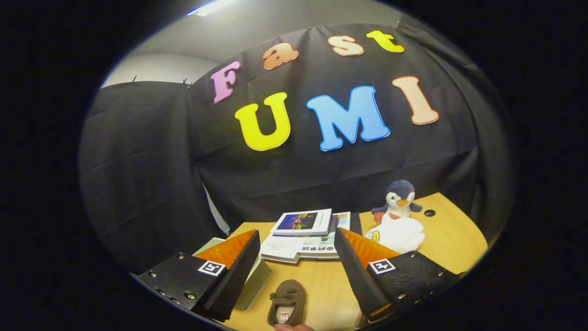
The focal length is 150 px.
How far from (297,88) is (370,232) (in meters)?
0.78

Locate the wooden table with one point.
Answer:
(452, 241)

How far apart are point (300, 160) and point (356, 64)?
2.179ft

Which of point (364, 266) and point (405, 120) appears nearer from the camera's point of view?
point (364, 266)

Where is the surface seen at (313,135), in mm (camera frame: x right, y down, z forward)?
(71, -196, 697)

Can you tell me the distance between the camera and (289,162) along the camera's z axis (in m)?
0.78

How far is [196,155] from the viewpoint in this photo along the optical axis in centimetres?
100.5

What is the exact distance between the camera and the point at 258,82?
2.347 ft

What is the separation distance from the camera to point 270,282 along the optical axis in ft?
1.18

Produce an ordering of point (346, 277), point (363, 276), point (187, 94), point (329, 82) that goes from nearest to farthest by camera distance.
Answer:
point (363, 276)
point (346, 277)
point (329, 82)
point (187, 94)

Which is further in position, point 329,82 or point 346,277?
point 329,82

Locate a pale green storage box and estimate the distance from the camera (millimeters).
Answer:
(257,278), 344 millimeters

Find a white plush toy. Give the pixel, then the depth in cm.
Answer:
[399, 234], 30.6 cm

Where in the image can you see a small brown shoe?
(287, 303)

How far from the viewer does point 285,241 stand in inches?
19.61

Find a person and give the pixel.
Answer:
(289, 327)

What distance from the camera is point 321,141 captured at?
0.69m

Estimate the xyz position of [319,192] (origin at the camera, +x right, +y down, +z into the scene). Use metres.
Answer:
(0.106, 0.128, 0.767)

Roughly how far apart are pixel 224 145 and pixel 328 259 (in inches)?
36.38

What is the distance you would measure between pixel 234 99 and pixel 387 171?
993 millimetres

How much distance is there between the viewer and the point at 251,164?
2.811 feet

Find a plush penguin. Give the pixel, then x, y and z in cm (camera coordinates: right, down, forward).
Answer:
(398, 200), at (30.6, 10.1, 38.1)

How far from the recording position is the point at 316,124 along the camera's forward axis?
2.224ft
